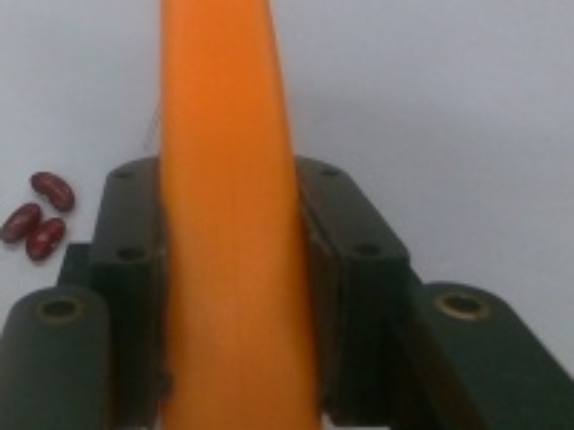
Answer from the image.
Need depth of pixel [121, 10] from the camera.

231 millimeters.

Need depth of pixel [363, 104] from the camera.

219 millimeters.

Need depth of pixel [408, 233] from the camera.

195 millimeters.

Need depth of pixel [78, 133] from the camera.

199 millimeters.

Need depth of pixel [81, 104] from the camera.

205 millimeters.

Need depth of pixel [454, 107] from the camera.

222 millimeters.

